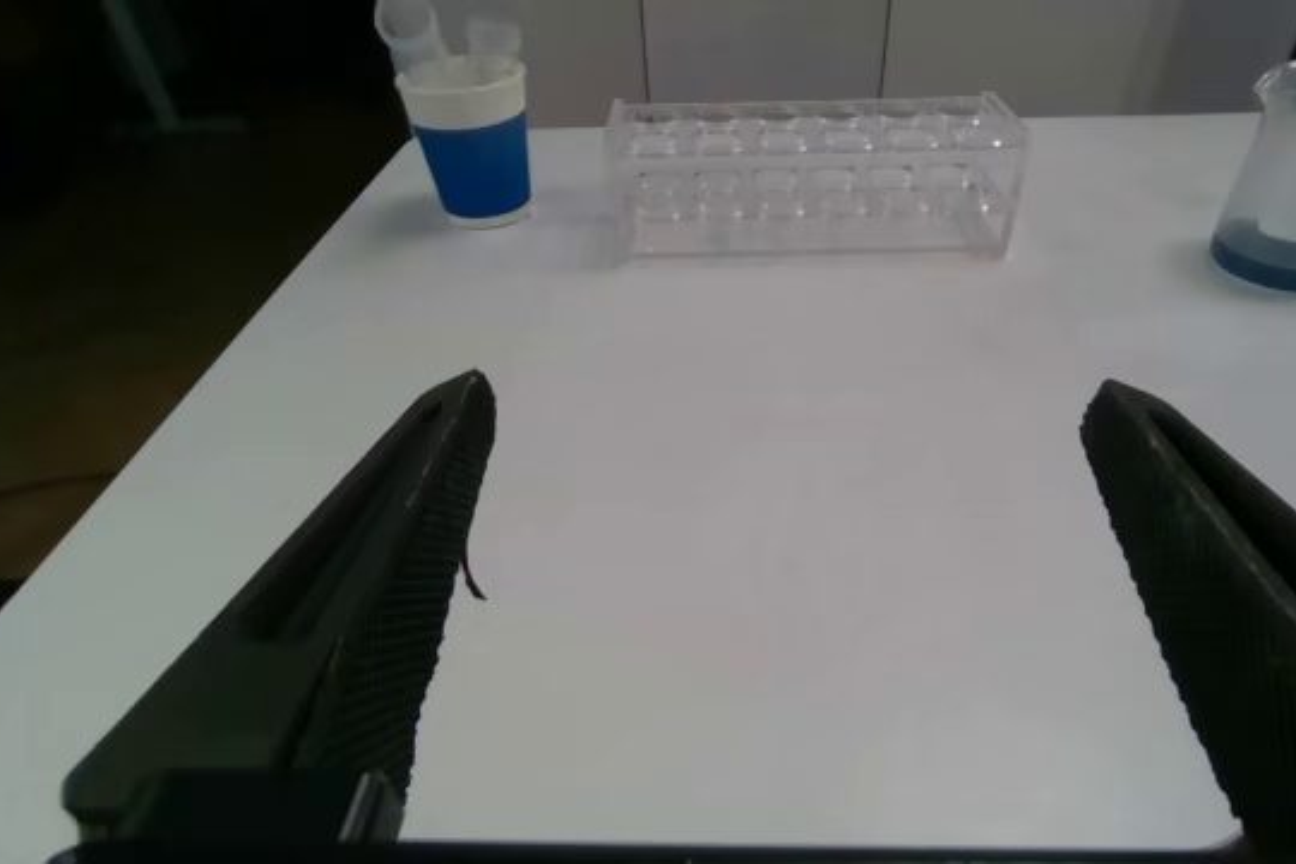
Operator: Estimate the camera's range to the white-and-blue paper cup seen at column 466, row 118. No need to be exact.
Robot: 46 centimetres.
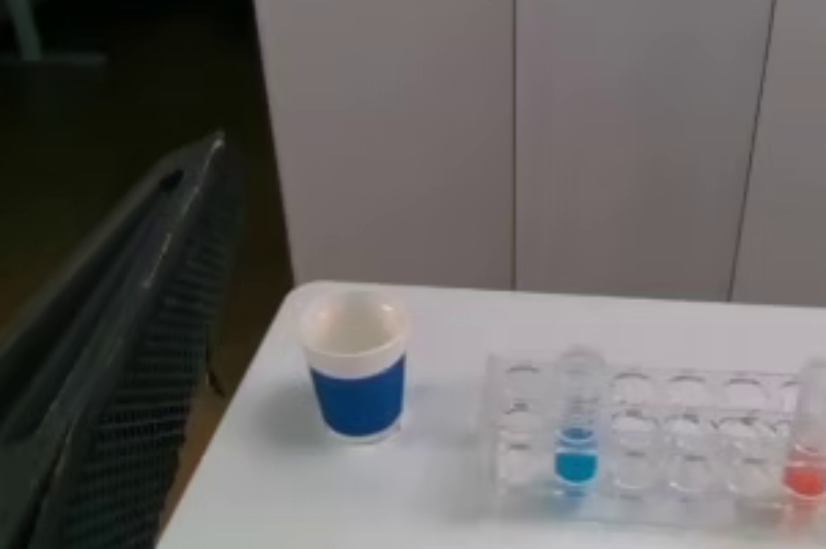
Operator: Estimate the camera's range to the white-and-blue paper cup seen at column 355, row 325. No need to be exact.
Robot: 63 centimetres.
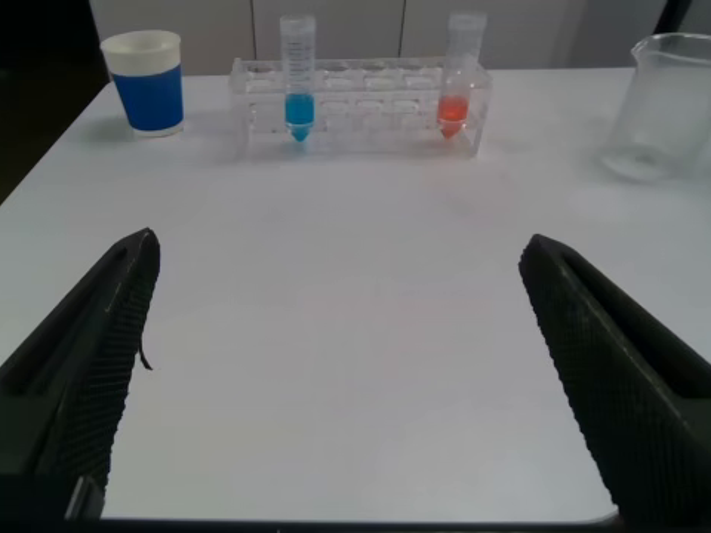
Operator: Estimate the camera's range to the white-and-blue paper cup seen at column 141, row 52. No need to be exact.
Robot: 45 centimetres.
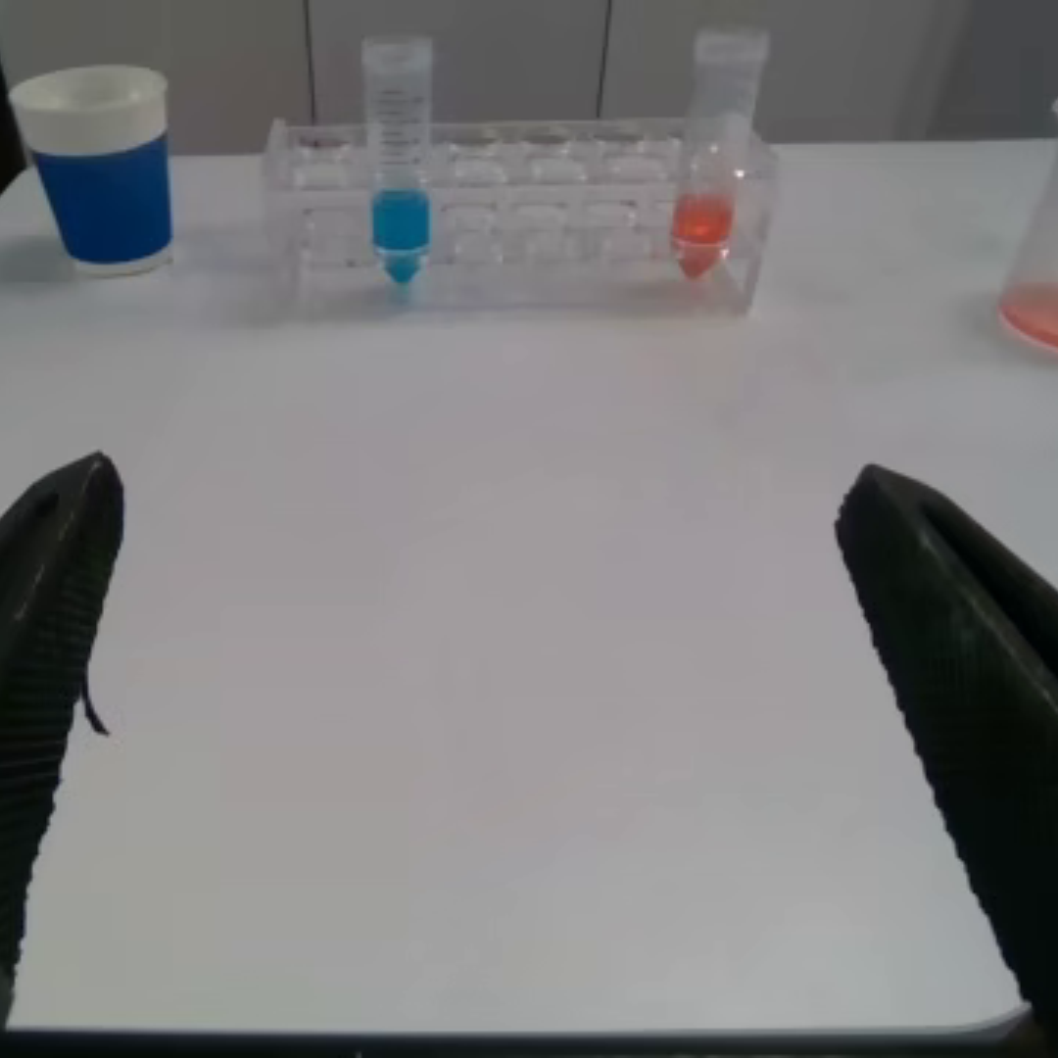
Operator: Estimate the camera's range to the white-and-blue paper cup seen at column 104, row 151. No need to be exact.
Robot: 47 centimetres.
